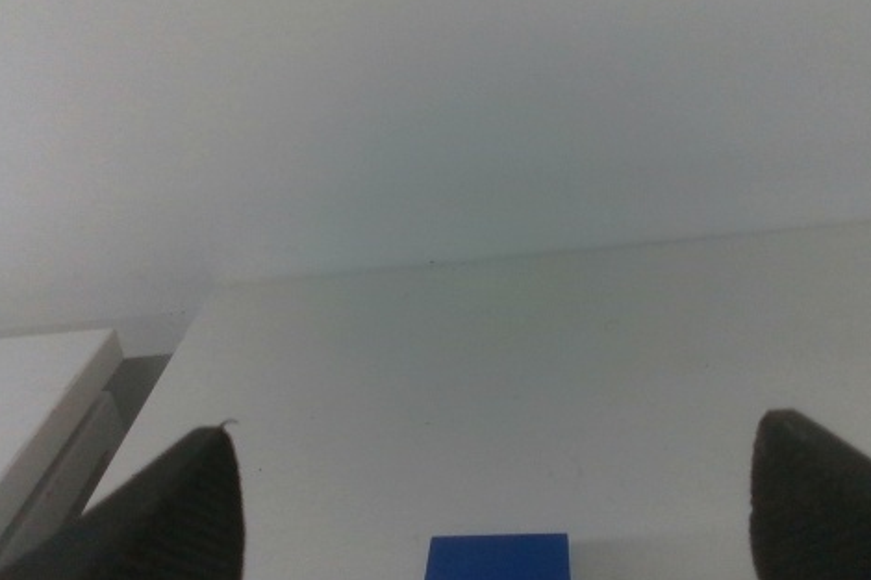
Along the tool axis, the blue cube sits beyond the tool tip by 0.135 metres.
